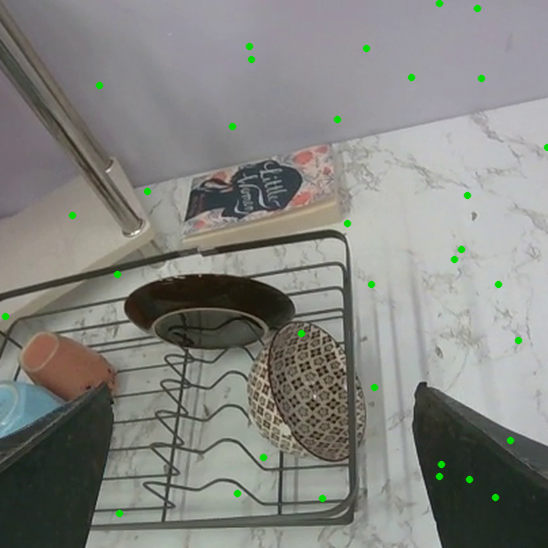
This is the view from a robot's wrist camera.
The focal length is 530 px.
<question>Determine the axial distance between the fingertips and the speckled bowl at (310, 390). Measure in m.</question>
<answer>about 0.185 m</answer>
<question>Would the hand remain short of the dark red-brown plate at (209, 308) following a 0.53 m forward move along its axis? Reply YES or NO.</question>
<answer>NO</answer>
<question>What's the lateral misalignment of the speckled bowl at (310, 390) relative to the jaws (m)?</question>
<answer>right by 0.042 m</answer>
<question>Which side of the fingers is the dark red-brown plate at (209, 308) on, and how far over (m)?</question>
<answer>left by 0.046 m</answer>
